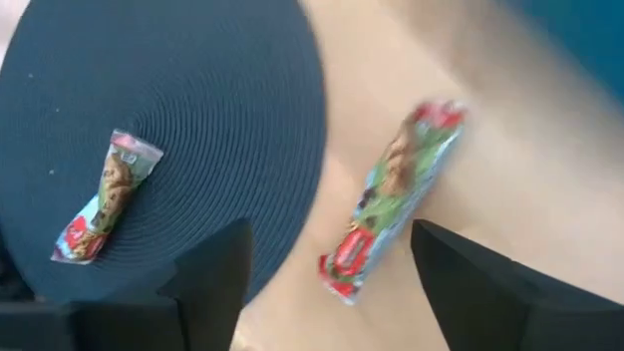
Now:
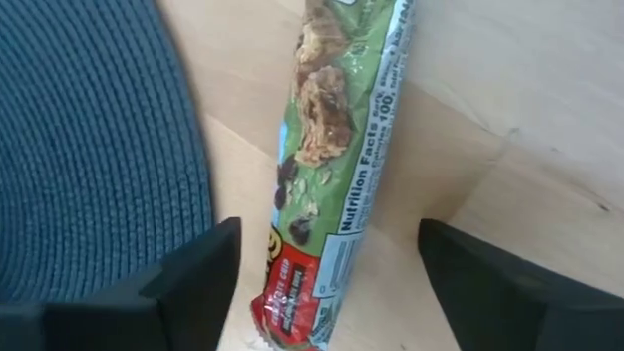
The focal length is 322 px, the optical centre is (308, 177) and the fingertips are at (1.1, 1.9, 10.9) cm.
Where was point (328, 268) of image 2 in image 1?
[378, 244]
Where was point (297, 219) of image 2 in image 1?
[370, 216]
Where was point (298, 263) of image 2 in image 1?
[365, 236]
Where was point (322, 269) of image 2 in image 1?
[375, 242]
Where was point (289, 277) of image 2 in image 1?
[356, 242]
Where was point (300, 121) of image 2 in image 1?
[386, 173]
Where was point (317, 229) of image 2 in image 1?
[380, 223]
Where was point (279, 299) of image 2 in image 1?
[346, 251]
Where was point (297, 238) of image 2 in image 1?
[368, 224]
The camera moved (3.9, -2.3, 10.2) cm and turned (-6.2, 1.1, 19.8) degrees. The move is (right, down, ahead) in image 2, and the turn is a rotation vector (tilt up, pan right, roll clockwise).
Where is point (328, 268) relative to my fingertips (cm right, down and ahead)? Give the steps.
In image 1: (378, 244)
Lens distortion: small
With the camera's turn undone = (378, 244) rotated by (6.2, -1.1, -19.8) degrees = (383, 183)
Parallax in y = 183 − 268 = -85 px
Pixels from centre = 183 − 177 = 6 px
Depth = (focal length × move down − pixels from centre × move ahead) ÷ parallax = (322 × (-2.3) − 6 × 10.2) ÷ (-85) = (-740.6 − 61.2) ÷ (-85) = -801.8 ÷ (-85) = 9.4 cm
Right of the camera = (x − centre x) × depth ÷ focal length = (328 − 308) × 9.4 ÷ 322 = 0.6 cm
Down from the camera = (y − centre y) × depth ÷ focal length = (268 − 177) × 9.4 ÷ 322 = 2.7 cm
From the fingertips = (right, down, depth) − fingertips = (0.6, 2.7, 9.4) − (1.1, 1.9, 10.9) = (-0.5, 0.8, -1.5) cm
Between the fingers? yes
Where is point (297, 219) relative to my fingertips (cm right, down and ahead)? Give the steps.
In image 1: (370, 216)
Lens distortion: small
With the camera's turn undone = (370, 216) rotated by (6.2, -1.1, -19.8) degrees = (367, 160)
Parallax in x = 367 − 297 = 70 px
Pixels from centre = 367 − 308 = 59 px
Depth = (focal length × move right − pixels from centre × move ahead) ÷ parallax = (322 × 3.9 − 59 × 10.2) ÷ 70 = (1255.8 − 601.8) ÷ 70 = 654 ÷ 70 = 9.3 cm
Right of the camera = (x − centre x) × depth ÷ focal length = (297 − 308) × 9.3 ÷ 322 = -0.3 cm
Down from the camera = (y − centre y) × depth ÷ focal length = (219 − 177) × 9.3 ÷ 322 = 1.2 cm
From the fingertips = (right, down, depth) − fingertips = (-0.3, 1.2, 9.3) − (1.1, 1.9, 10.9) = (-1.4, -0.7, -1.6) cm
Between the fingers? maybe
